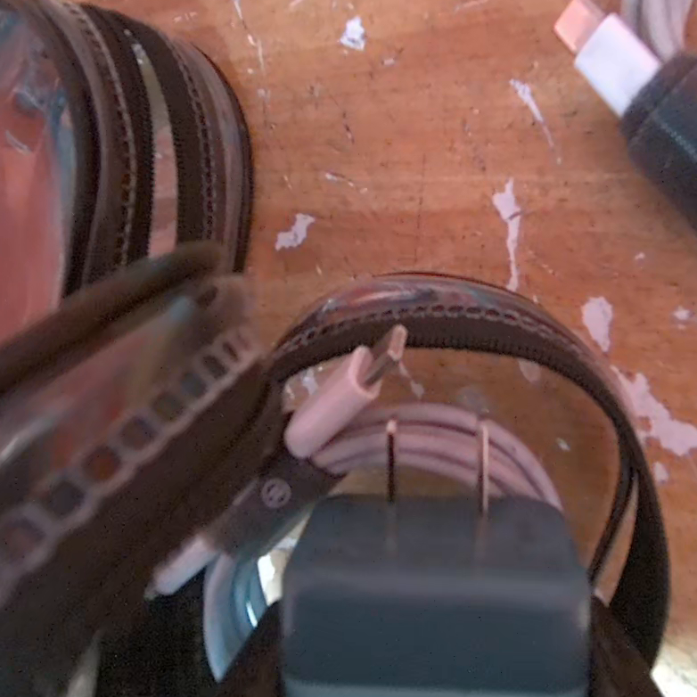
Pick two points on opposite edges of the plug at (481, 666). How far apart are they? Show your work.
Actual size ~ 3.7 cm
Endpoints: (282, 666), (590, 666)
Size in pixels = 590 - 282 = 308 px
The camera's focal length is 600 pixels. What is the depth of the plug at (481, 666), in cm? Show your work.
Depth = focal length * actual size / size in pixels = 600 * 3.7 / 308 = 7.2 cm
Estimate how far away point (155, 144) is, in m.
0.125
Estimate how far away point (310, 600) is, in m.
0.071
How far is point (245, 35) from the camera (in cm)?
14.9
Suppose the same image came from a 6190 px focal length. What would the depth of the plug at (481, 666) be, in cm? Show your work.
Depth = focal length * actual size / size in pixels = 6190 * 3.7 / 308 = 74.4 cm
